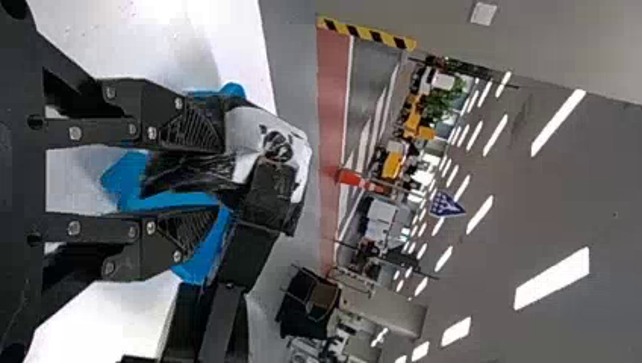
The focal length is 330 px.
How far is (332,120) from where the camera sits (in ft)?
13.12

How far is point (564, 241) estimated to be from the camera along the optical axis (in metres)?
3.54

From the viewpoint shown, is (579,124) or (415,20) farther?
(579,124)

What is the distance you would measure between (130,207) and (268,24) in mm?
1934

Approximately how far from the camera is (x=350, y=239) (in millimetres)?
7747

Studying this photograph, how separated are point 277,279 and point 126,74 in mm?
3931

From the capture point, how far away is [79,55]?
32.4 centimetres

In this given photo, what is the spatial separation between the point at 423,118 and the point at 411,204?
2959 mm

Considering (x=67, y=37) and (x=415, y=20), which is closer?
(x=67, y=37)

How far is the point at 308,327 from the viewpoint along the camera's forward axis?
430.5 centimetres

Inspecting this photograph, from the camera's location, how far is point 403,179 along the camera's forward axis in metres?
9.32

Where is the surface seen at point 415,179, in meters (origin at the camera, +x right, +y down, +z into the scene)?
(2.689, -0.031, 9.357)

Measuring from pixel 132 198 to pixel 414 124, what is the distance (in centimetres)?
967.8

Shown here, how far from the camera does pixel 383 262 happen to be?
7.44 meters

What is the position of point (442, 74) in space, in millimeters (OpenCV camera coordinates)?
(3472, -3023, 9329)

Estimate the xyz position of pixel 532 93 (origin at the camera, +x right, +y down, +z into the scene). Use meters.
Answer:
(3.825, -1.589, 5.894)

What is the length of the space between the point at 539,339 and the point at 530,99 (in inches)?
170.86

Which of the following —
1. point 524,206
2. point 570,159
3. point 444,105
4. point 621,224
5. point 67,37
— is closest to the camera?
point 67,37

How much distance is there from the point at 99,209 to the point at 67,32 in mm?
204

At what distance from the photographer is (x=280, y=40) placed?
2197 millimetres

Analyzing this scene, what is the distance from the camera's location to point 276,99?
2.44 metres

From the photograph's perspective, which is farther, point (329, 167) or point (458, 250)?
point (458, 250)

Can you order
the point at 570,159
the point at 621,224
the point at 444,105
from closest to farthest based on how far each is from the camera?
the point at 621,224 → the point at 570,159 → the point at 444,105
